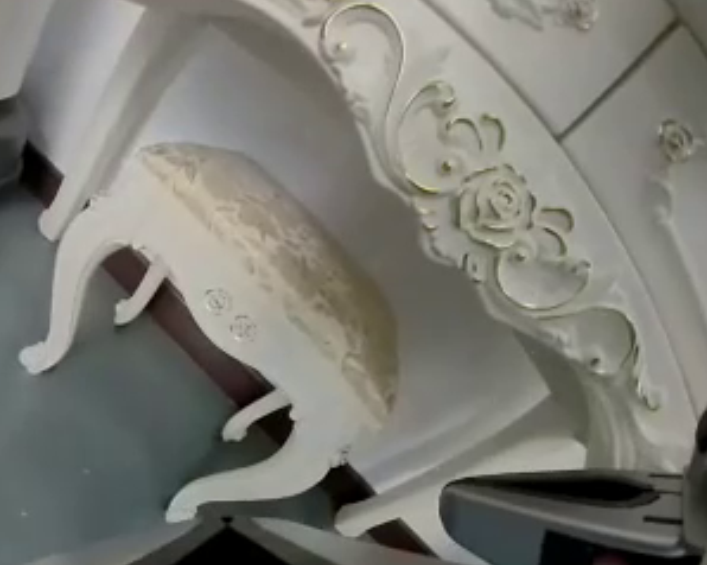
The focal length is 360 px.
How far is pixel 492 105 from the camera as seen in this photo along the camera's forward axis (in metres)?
0.182

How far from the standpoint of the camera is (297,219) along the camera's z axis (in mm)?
423

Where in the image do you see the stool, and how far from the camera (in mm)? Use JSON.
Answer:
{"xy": [264, 281], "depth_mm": 305}

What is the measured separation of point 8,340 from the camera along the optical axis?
38.6 centimetres

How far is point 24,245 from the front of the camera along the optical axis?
0.526m

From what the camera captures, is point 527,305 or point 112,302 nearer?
point 527,305

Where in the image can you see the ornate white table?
(468, 32)

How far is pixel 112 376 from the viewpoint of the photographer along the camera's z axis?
1.695ft

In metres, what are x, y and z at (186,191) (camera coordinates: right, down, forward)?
(-0.141, -0.086, 0.293)

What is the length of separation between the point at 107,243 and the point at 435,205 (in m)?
0.311

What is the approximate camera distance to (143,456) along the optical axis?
0.462 m

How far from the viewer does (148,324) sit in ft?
2.207

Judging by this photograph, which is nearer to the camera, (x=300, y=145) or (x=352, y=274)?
(x=352, y=274)

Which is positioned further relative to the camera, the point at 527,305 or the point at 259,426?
the point at 259,426

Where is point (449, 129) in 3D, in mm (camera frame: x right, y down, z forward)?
(50, -76, 186)

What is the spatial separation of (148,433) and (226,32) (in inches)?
26.49

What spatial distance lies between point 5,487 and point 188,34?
2.429ft

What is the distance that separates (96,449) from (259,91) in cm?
63.1

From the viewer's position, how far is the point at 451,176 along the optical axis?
0.191m
